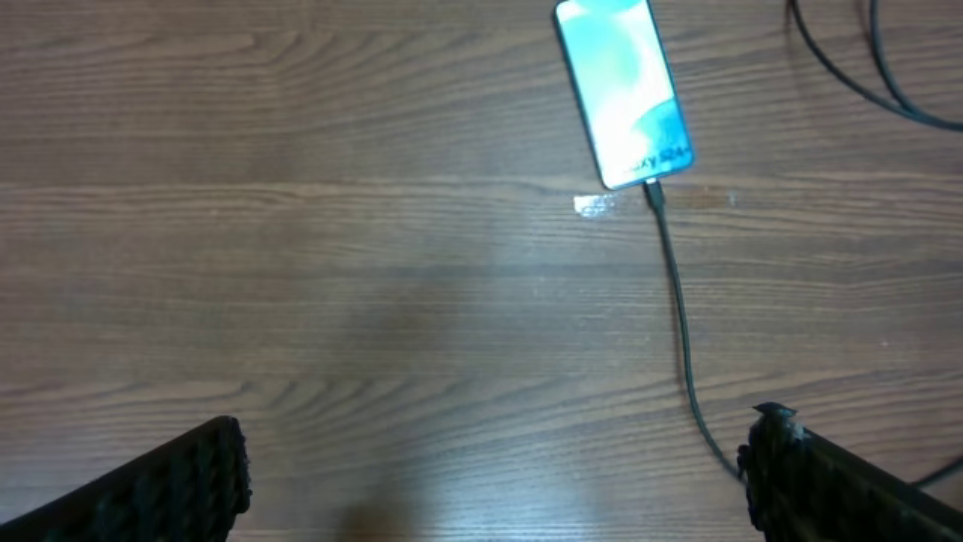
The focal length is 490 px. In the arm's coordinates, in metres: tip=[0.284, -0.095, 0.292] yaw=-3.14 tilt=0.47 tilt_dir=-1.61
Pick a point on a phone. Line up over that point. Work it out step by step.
Phone: at (607, 27)
Going straight down, the gripper lands at: (472, 320)
Gap right in the picture: about 0.105 m
Gap up in the picture: about 0.235 m
Picture right, in the arm's axes = (cos(yaw), sin(yaw)) = (cos(-3.14), sin(-3.14)) = (-1.000, -0.002)
Picture up, in the arm's axes = (-sin(yaw), cos(yaw)) = (0.002, -1.000)
Move = gap right * picture right + gap up * picture up = 0.105 * (-1.000, -0.002) + 0.235 * (0.002, -1.000) = (-0.105, -0.235) m
Target = tip + move = (0.284, -0.095) + (-0.105, -0.235) = (0.179, -0.330) m
Length of the move = sqrt((-0.105)^2 + (-0.235)^2) = 0.257 m
Lined up before moving (within 0.02 m)? 0.257 >= 0.02, so no
